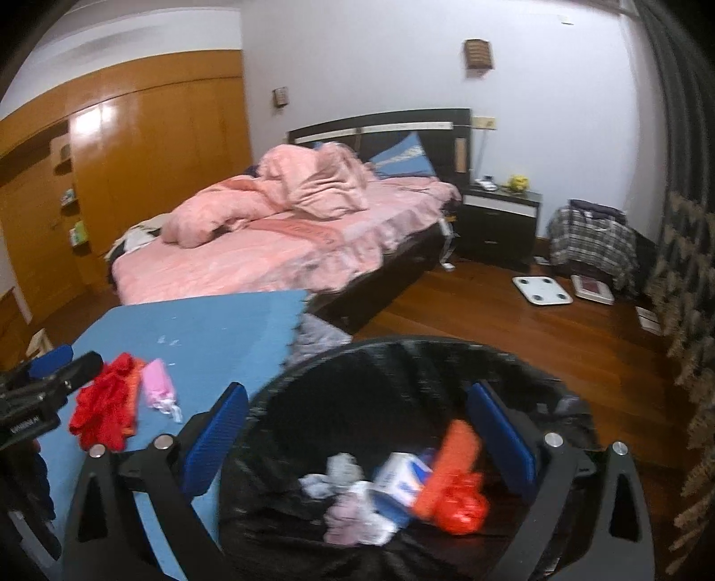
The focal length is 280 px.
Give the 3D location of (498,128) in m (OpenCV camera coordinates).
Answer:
(0.976, -1.232, 1.438)

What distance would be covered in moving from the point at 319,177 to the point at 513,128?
144.4 centimetres

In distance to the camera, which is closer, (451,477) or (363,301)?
(451,477)

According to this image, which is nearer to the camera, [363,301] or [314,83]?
[363,301]

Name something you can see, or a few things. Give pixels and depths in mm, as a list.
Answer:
- wood floor (492,313): 1216 mm

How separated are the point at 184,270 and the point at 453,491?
918 millimetres

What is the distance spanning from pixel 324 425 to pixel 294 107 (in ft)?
10.382

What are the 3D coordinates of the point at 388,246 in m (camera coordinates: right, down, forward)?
(0.135, -0.261, 1.211)

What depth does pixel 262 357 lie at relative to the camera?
0.344 m

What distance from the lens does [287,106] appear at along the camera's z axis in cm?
241.9

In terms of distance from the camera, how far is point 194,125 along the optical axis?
233.2 centimetres

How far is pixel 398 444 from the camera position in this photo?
32.6 centimetres

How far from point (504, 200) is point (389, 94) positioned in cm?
132.3

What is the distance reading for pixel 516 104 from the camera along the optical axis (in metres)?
1.256

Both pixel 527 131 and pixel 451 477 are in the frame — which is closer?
pixel 451 477

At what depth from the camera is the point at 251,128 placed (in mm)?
2928

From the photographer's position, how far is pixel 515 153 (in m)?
1.459

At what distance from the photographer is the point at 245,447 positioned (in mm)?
199
